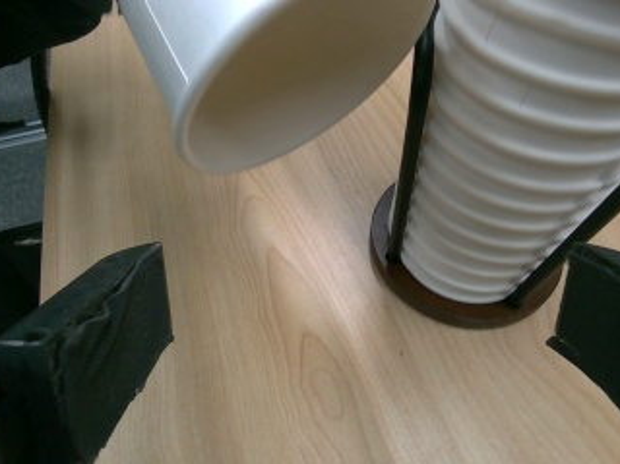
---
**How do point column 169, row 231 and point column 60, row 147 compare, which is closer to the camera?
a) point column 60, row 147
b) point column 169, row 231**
b

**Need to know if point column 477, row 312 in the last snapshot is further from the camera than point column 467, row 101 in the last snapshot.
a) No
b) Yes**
b

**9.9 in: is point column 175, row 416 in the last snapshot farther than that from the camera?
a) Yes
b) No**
b

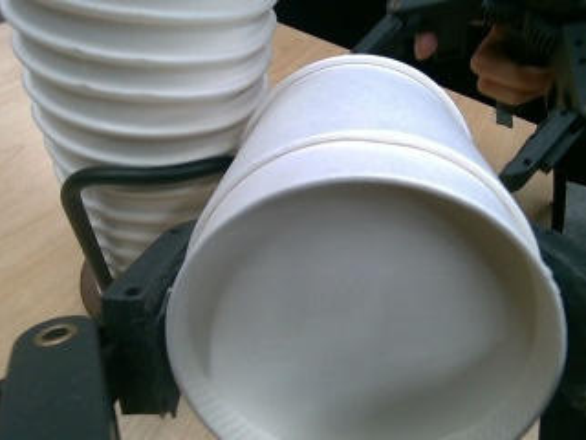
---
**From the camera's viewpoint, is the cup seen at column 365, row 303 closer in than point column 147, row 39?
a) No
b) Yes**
b

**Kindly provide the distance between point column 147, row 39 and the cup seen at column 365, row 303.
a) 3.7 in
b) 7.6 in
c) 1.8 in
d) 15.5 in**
a

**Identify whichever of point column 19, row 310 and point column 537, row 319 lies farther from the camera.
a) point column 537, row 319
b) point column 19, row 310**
b

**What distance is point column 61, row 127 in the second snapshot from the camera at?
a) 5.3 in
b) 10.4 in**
a

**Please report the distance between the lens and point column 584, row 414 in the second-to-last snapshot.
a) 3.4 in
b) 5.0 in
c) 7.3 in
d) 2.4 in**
c

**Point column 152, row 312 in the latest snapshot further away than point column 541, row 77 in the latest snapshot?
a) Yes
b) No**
b

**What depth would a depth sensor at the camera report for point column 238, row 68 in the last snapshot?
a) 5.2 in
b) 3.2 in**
a

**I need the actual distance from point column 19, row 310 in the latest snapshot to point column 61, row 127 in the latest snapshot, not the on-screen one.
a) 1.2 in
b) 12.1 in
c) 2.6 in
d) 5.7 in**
d

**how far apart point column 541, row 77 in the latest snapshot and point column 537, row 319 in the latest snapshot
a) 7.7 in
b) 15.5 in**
a

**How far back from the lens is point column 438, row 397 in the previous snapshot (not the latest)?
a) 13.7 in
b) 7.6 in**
b

